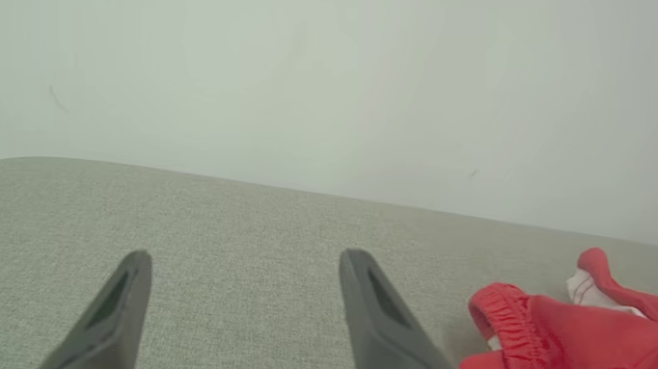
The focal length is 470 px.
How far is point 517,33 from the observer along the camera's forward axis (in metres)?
0.666

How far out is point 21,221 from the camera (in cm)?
34.3

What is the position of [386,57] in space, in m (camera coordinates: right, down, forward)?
(0.070, -0.162, 0.659)

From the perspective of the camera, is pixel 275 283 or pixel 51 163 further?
pixel 51 163

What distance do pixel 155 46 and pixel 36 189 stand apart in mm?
289

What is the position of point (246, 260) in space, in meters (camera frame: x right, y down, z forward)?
(-0.061, 0.057, 0.346)

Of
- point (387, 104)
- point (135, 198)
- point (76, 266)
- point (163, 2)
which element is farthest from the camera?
point (387, 104)

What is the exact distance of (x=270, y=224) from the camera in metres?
0.410

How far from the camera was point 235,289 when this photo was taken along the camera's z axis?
0.310 m

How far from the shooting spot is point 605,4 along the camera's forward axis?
0.665m

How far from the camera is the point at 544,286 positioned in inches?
15.92

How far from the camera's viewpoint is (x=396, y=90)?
0.674 meters

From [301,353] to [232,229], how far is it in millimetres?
146

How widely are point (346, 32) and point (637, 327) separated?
48.2 centimetres

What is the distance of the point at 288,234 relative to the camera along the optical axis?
398mm

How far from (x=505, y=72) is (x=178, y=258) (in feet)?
1.709

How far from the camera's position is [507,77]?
68.3 cm

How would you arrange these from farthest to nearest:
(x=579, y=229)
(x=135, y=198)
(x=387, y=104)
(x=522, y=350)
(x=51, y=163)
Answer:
(x=579, y=229)
(x=387, y=104)
(x=51, y=163)
(x=135, y=198)
(x=522, y=350)

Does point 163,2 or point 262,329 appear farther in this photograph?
point 163,2

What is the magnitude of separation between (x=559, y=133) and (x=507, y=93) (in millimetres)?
96

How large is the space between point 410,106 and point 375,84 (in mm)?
57

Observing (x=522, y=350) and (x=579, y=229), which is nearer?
(x=522, y=350)

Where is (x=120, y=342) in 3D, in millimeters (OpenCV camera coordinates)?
(-38, 29, 78)
